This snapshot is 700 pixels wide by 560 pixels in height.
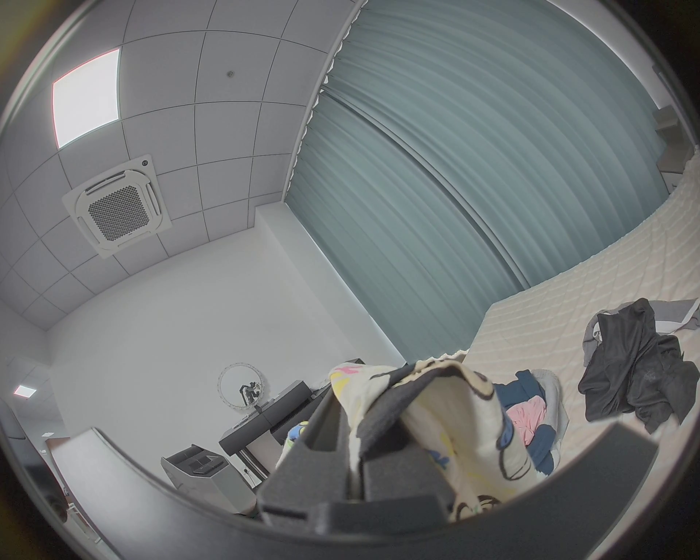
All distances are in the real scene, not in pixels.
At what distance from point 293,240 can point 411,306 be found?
1.681 meters

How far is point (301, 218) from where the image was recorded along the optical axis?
8.420ft

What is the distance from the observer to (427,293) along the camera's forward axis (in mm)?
1655

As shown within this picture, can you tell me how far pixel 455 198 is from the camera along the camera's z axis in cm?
115.4

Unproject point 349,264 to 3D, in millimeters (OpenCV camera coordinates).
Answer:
(-5, -181, 2249)

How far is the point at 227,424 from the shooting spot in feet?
4.617

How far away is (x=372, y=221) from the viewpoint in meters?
1.750

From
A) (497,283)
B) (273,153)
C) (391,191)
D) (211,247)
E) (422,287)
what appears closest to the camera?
(497,283)

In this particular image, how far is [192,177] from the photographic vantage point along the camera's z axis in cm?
139.7

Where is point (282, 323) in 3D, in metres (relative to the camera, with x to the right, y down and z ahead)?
(-0.814, 0.521, 2.158)

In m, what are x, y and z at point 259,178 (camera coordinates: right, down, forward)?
(-1.122, -1.267, 2.037)

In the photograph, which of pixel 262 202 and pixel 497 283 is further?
pixel 262 202

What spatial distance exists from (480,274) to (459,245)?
0.876ft

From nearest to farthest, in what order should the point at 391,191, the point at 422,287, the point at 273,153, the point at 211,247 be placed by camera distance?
the point at 391,191 < the point at 422,287 < the point at 273,153 < the point at 211,247

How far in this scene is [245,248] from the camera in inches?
96.40

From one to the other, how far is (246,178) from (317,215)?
3.254 ft

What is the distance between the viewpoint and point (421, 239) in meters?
1.487

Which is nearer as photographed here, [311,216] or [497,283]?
[497,283]

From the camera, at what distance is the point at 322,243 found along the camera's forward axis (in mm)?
2453

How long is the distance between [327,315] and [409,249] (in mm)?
1172

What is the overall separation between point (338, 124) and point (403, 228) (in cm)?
119.0

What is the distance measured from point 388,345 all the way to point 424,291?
37.34 inches

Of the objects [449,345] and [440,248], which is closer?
[440,248]
